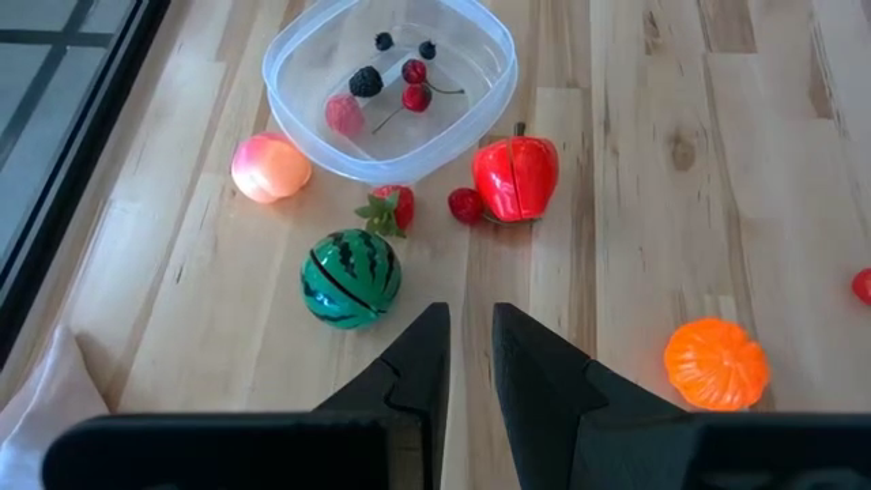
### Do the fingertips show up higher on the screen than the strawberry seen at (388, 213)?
No.

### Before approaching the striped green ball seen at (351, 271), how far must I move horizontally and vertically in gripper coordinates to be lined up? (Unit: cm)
The gripper should go 6.0 cm left and 4.2 cm down.

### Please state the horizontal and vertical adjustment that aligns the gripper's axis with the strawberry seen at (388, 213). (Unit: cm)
The sideways and vertical offset from the gripper's axis to the strawberry seen at (388, 213) is 4.5 cm left and 2.4 cm down.

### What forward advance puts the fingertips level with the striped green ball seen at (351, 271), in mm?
About 135 mm.

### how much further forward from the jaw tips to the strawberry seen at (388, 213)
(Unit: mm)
Roughly 195 mm.

